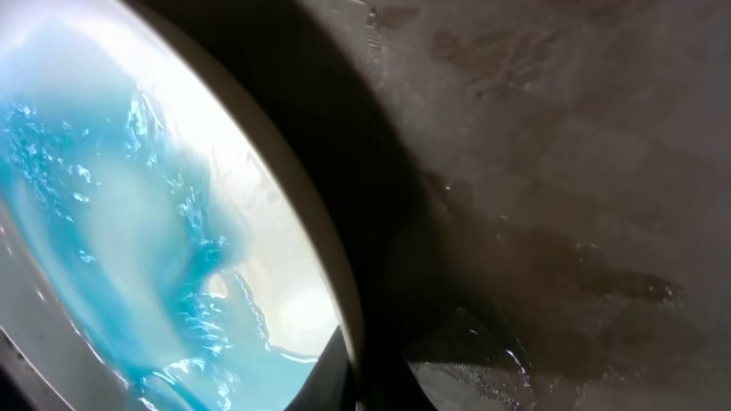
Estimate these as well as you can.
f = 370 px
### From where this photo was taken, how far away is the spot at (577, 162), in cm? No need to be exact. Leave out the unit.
6

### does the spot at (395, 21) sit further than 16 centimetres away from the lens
No

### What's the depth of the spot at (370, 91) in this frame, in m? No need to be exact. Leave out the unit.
0.07

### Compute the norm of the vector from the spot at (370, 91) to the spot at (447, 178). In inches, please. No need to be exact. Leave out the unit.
1

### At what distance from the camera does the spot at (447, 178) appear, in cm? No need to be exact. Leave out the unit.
7

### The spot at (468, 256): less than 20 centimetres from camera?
Yes

